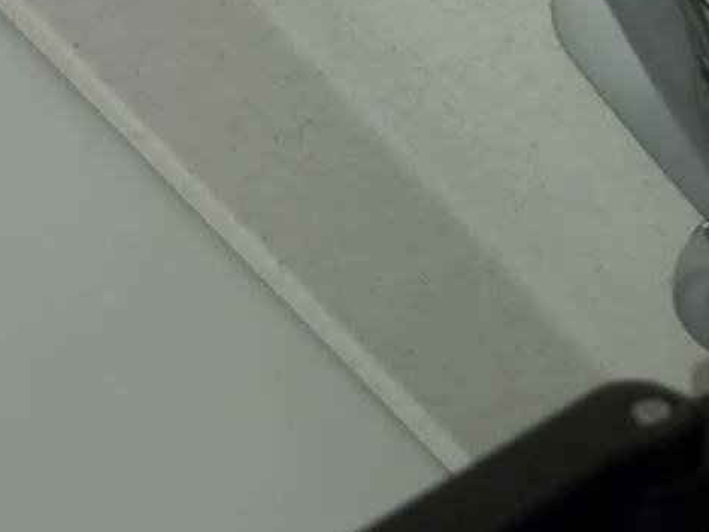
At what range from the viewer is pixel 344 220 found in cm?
50.2

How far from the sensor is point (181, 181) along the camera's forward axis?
0.47m

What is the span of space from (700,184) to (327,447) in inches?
7.32

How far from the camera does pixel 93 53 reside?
18.67 inches

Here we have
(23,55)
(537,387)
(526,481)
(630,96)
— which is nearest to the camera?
(526,481)

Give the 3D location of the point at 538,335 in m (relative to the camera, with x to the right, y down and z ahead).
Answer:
(0.089, 0.034, 0.535)

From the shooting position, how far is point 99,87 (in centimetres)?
47.1

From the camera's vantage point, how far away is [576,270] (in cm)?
51.7

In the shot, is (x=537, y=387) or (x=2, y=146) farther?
(x=537, y=387)

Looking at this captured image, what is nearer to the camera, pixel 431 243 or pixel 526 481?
pixel 526 481

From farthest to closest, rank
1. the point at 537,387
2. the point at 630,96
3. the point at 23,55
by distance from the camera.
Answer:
the point at 537,387, the point at 23,55, the point at 630,96

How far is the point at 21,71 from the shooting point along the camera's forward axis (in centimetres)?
47.1

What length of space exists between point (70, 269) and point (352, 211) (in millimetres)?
122

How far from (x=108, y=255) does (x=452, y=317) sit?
0.489 feet

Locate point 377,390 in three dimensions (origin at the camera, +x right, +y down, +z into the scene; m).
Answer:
(0.011, 0.053, 0.485)

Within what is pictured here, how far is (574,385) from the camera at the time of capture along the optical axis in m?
0.53

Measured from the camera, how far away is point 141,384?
0.44m

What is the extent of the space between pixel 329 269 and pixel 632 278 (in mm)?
137

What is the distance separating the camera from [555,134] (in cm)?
48.3

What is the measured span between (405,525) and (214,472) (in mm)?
342

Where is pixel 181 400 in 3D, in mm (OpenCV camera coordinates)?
(-62, 50, 444)

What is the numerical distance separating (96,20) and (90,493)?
19.2 cm

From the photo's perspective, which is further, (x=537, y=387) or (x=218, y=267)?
(x=537, y=387)
